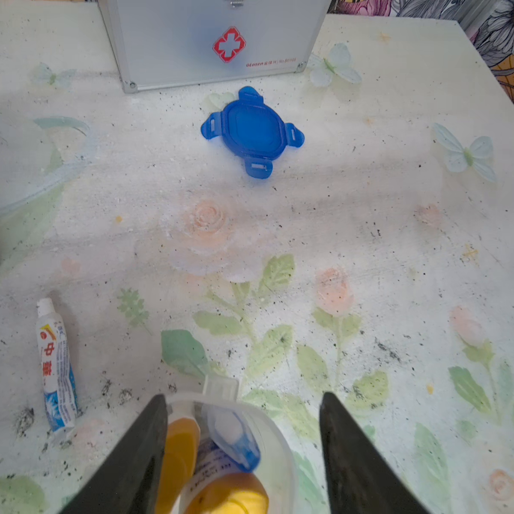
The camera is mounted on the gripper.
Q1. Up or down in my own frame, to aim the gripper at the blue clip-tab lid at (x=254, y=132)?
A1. up

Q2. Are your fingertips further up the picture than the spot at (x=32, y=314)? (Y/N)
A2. N

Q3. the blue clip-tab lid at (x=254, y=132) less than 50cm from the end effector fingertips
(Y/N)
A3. Y

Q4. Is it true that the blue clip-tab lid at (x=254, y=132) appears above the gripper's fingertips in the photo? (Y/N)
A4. Y

